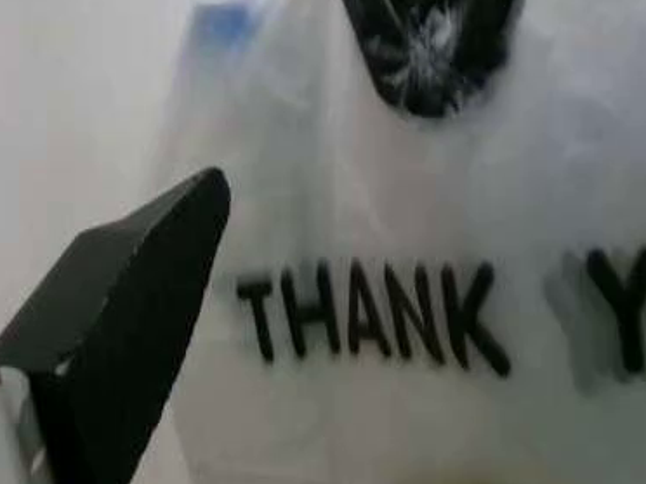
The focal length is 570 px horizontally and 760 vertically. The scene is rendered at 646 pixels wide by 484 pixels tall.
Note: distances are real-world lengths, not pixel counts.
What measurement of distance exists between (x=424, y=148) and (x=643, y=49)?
75mm

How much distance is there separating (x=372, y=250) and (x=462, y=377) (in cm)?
5.0

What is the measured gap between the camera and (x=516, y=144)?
171mm

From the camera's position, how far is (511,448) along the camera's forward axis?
0.20 m

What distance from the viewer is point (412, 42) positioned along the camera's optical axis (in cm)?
18.3

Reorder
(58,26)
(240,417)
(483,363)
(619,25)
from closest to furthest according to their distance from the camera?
1. (619,25)
2. (483,363)
3. (240,417)
4. (58,26)

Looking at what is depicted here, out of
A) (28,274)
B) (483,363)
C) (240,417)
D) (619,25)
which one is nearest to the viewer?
(619,25)

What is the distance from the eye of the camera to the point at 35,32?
1.232ft

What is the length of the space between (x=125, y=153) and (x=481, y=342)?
0.784 feet

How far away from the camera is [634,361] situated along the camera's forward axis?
15.9cm

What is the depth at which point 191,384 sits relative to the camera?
0.967ft

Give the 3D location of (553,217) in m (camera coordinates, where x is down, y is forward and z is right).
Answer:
(-0.005, 0.168, 0.072)

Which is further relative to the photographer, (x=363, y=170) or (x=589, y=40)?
(x=363, y=170)

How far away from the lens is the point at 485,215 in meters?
0.18

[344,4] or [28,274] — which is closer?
[344,4]

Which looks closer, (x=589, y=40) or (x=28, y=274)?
(x=589, y=40)

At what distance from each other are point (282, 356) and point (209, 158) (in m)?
0.07

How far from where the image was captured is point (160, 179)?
1.098ft

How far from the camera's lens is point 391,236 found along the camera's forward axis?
0.21 m

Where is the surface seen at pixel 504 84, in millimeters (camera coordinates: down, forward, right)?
(-37, 169, 57)

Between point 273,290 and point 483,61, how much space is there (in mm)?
127

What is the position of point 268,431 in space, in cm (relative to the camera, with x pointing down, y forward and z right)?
(6.7, 27.9, -2.4)

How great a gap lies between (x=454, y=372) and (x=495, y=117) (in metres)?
0.07
